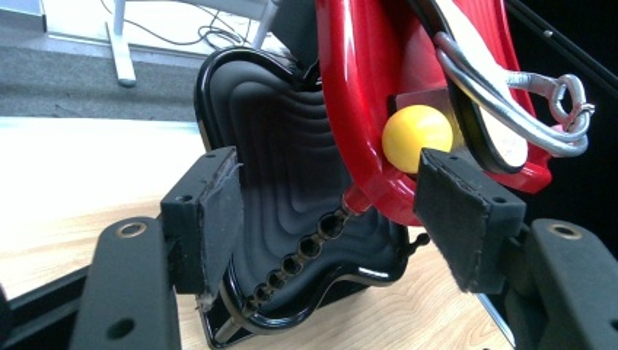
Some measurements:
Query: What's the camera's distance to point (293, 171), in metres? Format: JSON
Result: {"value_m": 0.377}
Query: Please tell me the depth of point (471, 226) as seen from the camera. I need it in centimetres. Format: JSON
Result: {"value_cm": 7.7}
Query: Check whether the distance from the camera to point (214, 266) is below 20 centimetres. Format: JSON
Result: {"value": true}
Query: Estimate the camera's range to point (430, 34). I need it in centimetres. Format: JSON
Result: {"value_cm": 16.7}
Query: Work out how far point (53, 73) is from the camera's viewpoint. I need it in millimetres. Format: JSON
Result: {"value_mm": 1249}
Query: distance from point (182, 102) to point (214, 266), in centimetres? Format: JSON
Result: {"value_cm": 158.0}
